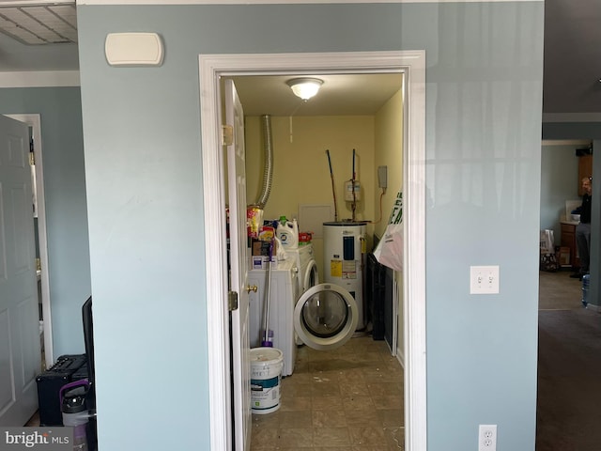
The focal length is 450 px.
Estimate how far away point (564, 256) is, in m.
8.023
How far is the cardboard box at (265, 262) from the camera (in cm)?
350.0
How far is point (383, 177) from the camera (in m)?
4.488
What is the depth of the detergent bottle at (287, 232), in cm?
393.0
